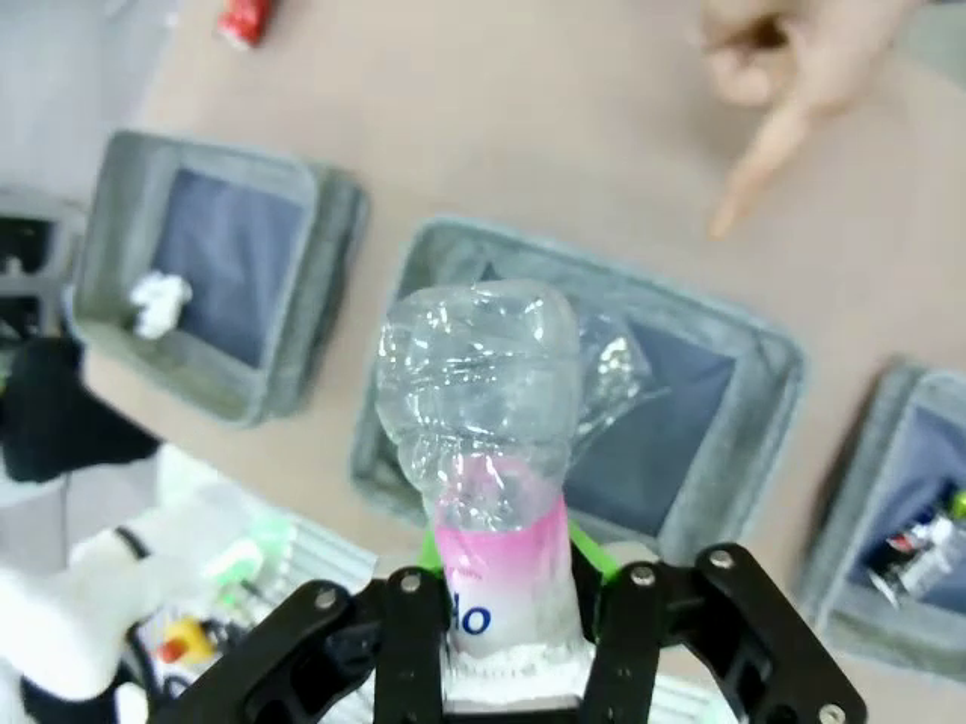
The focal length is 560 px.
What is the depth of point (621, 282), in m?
0.39
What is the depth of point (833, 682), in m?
0.07
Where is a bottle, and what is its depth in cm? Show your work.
Position in the image: (477, 370)
Edges: (478, 285), (478, 656)
Apparent size = 656 − 285 = 371 px
Physical size ≈ 7.8 cm
Distance = focal length × physical size / apparent size = 560 × 7.8 / 371 = 11.8 cm
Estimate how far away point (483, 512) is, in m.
0.11
